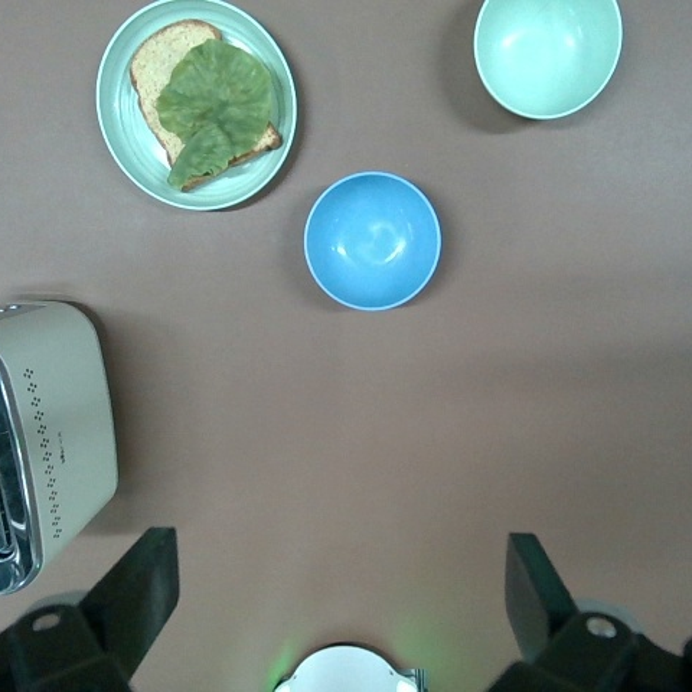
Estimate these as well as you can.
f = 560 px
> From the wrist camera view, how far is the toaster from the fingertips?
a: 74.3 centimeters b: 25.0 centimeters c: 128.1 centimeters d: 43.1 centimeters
d
